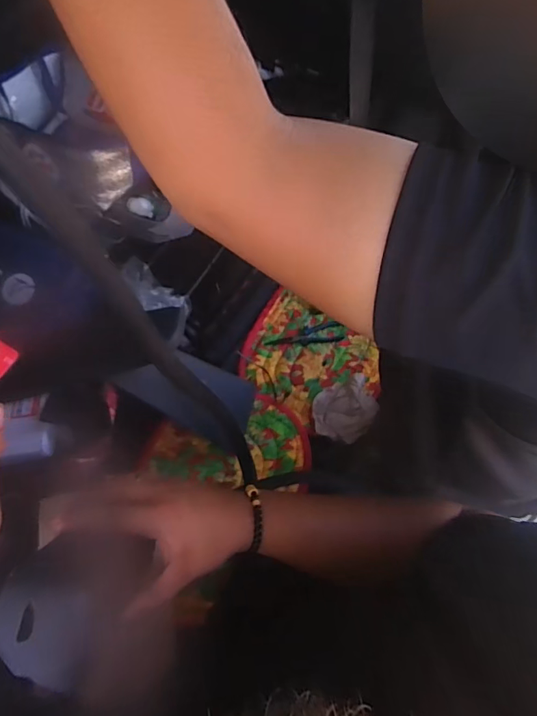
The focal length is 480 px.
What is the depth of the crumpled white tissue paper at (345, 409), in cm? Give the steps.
Opposite edges: (314, 429), (376, 399)
True span ≈ 15.3 cm
Span in the image = √((376 - 314)² + (429 - 399)²) = 69 px
Distance = focal length × true span / span in the image = 480 × 15.3 / 69 = 106.4 cm
